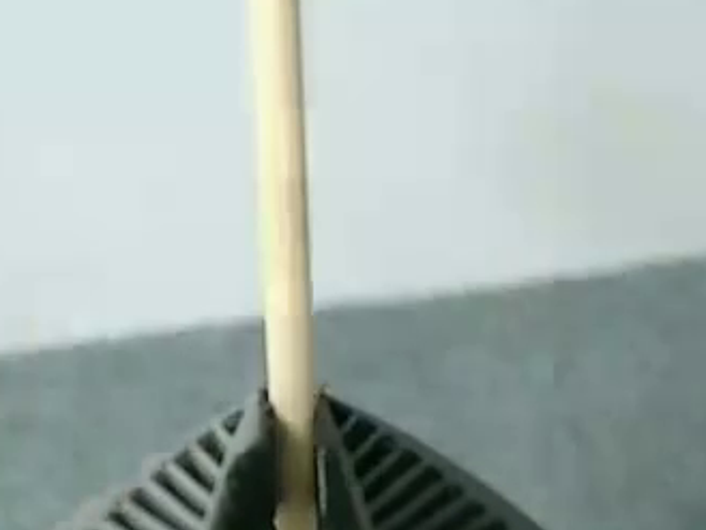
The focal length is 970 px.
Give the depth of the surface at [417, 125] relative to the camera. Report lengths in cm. 47.8 cm
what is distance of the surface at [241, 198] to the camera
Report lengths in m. 0.507 m
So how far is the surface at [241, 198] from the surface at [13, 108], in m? 0.118 m
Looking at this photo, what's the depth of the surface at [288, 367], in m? 0.125 m
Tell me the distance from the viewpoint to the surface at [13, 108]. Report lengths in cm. 46.8 cm
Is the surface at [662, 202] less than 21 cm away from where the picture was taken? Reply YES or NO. NO
